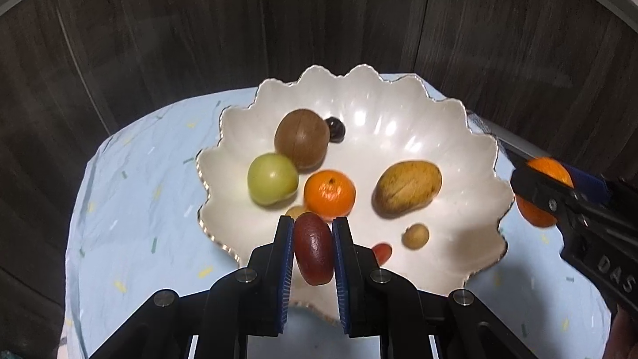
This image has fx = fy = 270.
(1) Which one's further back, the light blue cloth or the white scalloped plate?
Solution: The white scalloped plate
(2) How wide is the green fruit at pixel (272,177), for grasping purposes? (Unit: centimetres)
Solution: 4.5 cm
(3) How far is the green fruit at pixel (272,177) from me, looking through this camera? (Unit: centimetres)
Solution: 23.1 cm
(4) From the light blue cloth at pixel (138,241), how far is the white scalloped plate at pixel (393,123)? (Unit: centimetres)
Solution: 31.3 cm
